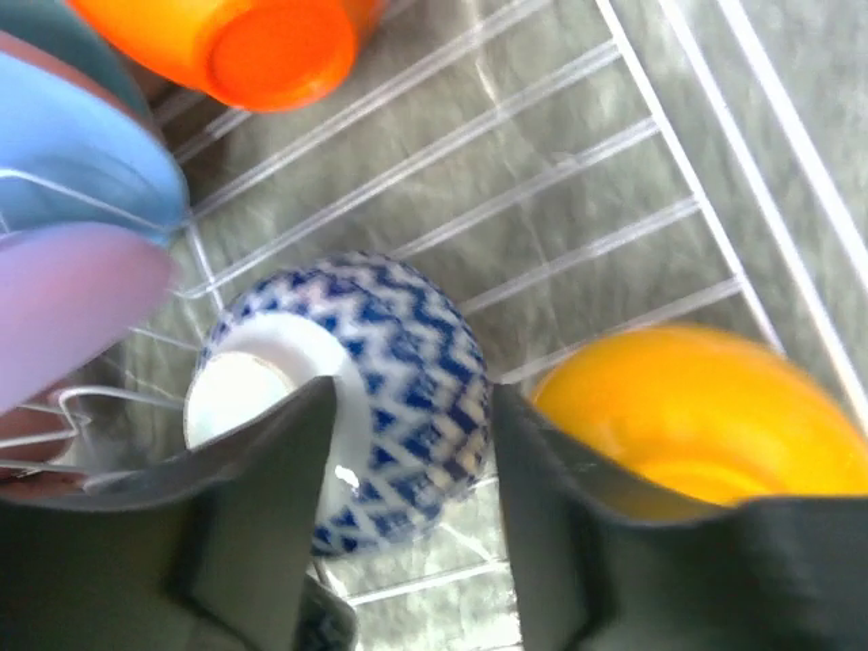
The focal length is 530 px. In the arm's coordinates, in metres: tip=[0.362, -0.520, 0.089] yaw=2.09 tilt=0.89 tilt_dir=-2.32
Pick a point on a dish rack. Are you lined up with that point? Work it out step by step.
Dish rack: at (450, 586)
Going straight down, the gripper lands at: (419, 388)
Offset right in the picture ≈ -0.013 m, ignoring height (the point only appears right of the landing spot because of the viewpoint)
Offset up in the picture ≈ -0.097 m
Picture right, in the arm's axes = (cos(yaw), sin(yaw)) = (cos(2.09), sin(2.09)) = (-0.496, 0.868)
Picture up, in the arm's axes = (-sin(yaw), cos(yaw)) = (-0.868, -0.496)
Move = offset right × picture right + offset up × picture up = -0.013 × (-0.496, 0.868) + (-0.097) × (-0.868, -0.496) = (0.091, 0.037) m
Target = tip + move = (0.362, -0.520) + (0.091, 0.037) = (0.453, -0.483) m
Distance to move = √(0.091² + 0.037²) = 0.098 m
Lined up (within 0.02 m)? 0.098 ≥ 0.02, so no
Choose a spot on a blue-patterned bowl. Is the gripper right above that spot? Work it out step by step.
Blue-patterned bowl: at (360, 319)
Going straight down, the gripper lands at: (419, 388)
Offset right in the picture ≈ -0.017 m
Offset up in the picture ≈ 0.020 m
Picture right, in the arm's axes = (cos(yaw), sin(yaw)) = (cos(2.09), sin(2.09)) = (-0.496, 0.868)
Picture up, in the arm's axes = (-sin(yaw), cos(yaw)) = (-0.868, -0.496)
Move = offset right × picture right + offset up × picture up = -0.017 × (-0.496, 0.868) + 0.020 × (-0.868, -0.496) = (-0.009, -0.025) m
Target = tip + move = (0.362, -0.520) + (-0.009, -0.025) = (0.353, -0.545) m
Distance to move = √((-0.009)² + (-0.025)²) = 0.027 m
Lined up (within 0.02 m)? 0.027 ≥ 0.02, so no
